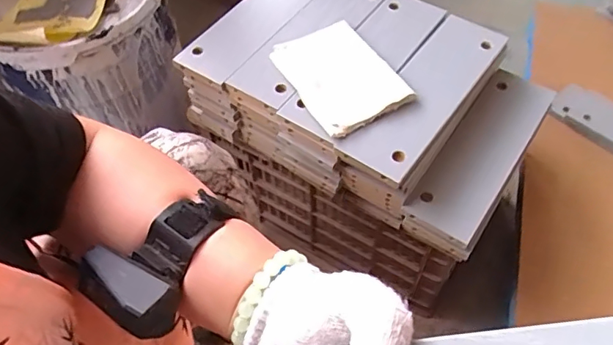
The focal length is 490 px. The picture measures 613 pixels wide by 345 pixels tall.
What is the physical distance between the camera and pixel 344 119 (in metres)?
0.548

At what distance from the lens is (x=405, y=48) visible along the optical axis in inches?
26.86

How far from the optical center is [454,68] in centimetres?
65.4

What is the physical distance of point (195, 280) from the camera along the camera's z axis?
0.975ft

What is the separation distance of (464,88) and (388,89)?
6.02 inches

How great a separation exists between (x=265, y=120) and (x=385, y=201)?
178 mm

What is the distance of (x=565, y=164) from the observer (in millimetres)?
837

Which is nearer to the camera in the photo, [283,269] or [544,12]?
[283,269]

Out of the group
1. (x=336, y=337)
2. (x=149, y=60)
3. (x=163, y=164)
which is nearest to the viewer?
(x=336, y=337)

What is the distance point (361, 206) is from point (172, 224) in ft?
1.219

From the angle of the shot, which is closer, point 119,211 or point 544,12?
point 119,211

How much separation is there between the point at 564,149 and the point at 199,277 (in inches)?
29.06

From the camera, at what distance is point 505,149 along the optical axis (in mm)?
636

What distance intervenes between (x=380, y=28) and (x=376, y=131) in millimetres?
219

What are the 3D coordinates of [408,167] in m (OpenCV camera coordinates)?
(0.108, -0.005, 0.520)

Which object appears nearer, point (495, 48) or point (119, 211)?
point (119, 211)

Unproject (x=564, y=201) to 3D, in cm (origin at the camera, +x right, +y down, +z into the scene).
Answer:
(45.1, 5.1, 85.6)

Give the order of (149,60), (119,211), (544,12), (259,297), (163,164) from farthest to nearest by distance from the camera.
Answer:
(544,12) > (149,60) > (163,164) > (119,211) > (259,297)

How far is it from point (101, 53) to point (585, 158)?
2.536 ft

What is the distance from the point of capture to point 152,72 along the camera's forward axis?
76.3cm

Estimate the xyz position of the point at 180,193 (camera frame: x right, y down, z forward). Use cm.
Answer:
(-8.4, 1.4, 32.6)

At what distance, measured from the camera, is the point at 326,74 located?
586 millimetres

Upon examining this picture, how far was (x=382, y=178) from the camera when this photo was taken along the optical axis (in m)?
0.524
